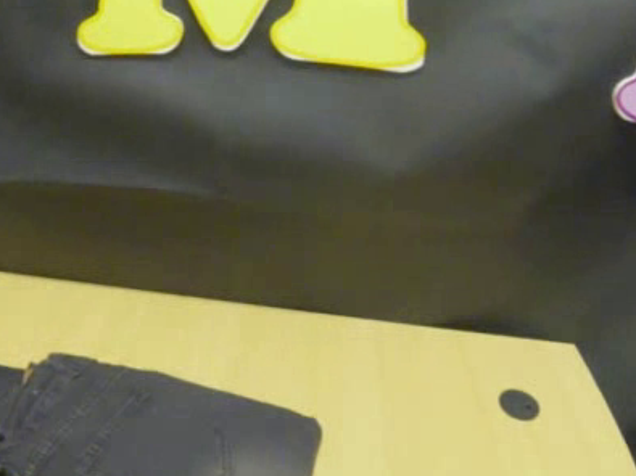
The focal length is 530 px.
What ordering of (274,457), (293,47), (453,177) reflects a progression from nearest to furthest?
(274,457) < (293,47) < (453,177)

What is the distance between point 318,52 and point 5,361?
1.690 feet

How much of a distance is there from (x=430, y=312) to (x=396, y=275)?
3.59 inches

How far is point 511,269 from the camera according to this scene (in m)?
0.630

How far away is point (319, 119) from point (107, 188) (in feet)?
0.839

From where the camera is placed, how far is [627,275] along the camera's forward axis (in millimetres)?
634

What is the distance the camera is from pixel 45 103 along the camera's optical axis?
50.1 cm

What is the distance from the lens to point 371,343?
25.43 inches

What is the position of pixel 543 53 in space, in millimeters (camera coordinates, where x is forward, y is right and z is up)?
(477, 244, 225)

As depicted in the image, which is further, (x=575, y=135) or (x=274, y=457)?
(x=575, y=135)

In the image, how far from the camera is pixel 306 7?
46.1 centimetres

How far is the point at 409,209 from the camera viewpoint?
570 millimetres

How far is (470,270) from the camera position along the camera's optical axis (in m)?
0.631

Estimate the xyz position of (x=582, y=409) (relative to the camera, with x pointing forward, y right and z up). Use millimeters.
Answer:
(572, 354, -229)

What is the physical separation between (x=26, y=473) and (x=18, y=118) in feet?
1.433

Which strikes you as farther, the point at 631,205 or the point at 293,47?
the point at 631,205

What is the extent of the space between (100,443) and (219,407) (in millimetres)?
126

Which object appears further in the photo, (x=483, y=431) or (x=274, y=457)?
(x=483, y=431)

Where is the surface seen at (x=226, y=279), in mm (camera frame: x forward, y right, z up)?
(647, -117, -59)

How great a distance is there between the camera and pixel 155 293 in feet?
2.224

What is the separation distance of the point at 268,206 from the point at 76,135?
0.234 m

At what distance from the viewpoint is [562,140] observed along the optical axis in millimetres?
525

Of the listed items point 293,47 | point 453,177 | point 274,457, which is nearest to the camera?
point 274,457
